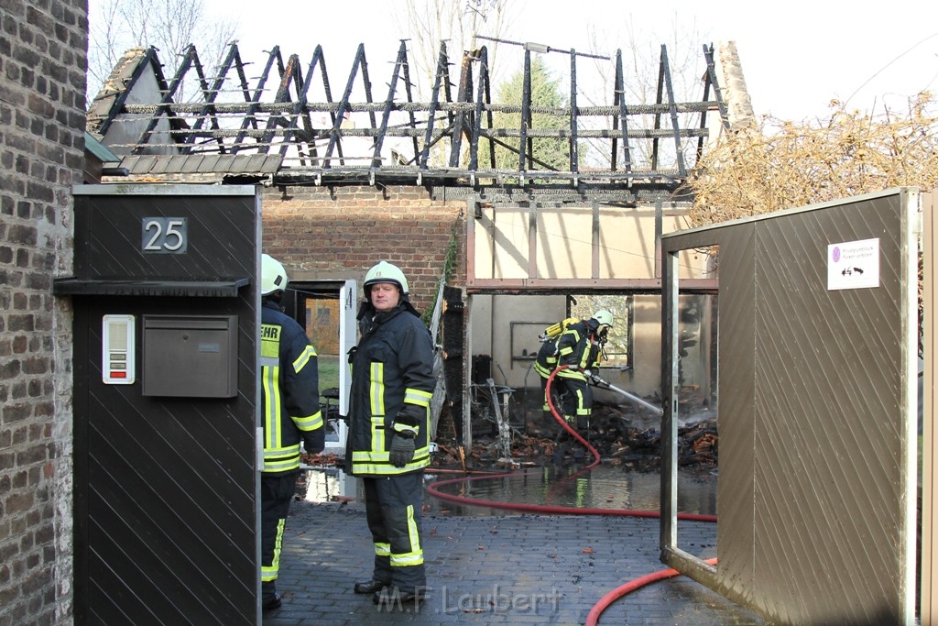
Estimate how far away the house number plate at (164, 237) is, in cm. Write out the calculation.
Edges: (141, 235), (187, 235)
Actual size ≈ 21.4 cm
Size in the image = 187 − 141 = 46 px
Focal length ≈ 870 px
Distance from the camera = focal length × actual size ÷ size in the image = 870 × 21.4 ÷ 46 = 404.7 cm
